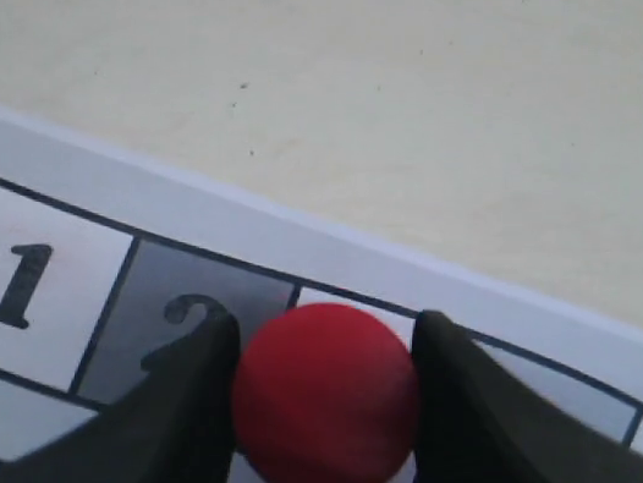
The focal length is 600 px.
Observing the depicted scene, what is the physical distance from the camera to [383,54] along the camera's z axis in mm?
179

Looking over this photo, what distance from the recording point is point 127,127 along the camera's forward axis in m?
0.17

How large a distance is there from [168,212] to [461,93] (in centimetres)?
9.2

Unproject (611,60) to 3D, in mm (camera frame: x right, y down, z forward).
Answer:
(87, -54, 183)

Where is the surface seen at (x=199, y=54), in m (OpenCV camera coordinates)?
(-0.036, -0.055, 0.175)

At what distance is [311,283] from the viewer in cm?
16.5

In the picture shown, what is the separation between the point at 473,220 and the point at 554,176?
0.03 m

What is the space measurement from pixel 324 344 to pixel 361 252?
0.197 ft

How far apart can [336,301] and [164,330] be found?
0.153ft

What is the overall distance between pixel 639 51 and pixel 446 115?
0.06 metres

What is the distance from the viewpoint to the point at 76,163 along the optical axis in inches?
6.56

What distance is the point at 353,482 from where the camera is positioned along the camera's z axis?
4.14 inches

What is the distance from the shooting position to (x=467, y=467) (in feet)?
0.28

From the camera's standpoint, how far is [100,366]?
0.519ft

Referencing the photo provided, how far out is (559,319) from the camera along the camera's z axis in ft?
0.55

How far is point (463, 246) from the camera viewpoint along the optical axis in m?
0.17

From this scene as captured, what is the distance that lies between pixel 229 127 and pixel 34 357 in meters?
0.08

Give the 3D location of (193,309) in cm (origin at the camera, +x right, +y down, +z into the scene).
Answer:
(-3.4, 1.8, 16.2)
